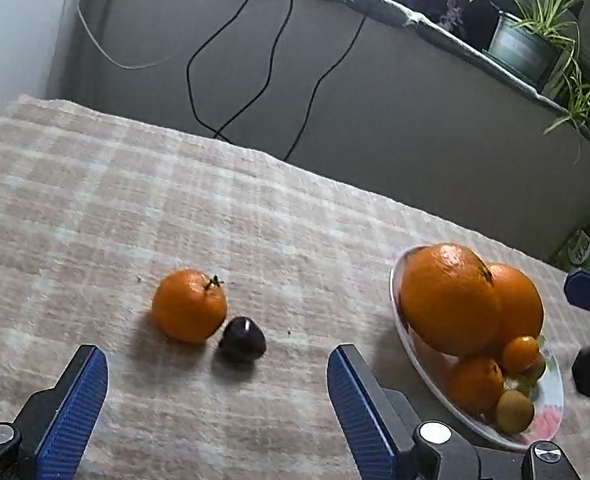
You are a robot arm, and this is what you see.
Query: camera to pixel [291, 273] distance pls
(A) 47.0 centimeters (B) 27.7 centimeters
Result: (B) 27.7 centimeters
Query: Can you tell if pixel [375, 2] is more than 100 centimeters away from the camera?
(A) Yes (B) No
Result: (B) No
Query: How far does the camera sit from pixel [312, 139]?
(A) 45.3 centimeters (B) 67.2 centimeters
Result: (B) 67.2 centimeters
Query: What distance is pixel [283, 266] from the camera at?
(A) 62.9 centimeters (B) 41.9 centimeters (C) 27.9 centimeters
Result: (C) 27.9 centimeters
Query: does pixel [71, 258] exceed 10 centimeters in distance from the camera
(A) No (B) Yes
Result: (B) Yes
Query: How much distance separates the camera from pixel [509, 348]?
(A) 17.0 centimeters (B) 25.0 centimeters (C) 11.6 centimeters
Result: (B) 25.0 centimeters
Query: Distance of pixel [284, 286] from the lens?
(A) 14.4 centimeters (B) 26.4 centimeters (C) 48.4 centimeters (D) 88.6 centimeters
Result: (B) 26.4 centimeters
